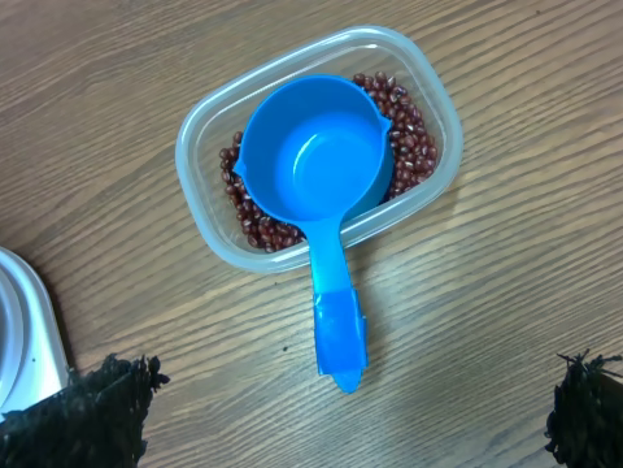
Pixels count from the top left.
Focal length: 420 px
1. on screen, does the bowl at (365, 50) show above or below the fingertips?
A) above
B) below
A
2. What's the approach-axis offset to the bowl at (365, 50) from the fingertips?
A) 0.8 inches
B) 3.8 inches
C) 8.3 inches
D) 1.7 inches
C
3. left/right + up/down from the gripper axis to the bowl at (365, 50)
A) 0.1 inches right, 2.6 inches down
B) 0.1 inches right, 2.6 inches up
B
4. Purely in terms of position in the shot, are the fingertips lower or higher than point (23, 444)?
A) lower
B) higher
B
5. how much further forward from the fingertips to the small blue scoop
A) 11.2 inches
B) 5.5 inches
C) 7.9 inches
C
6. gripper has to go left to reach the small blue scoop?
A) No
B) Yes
B
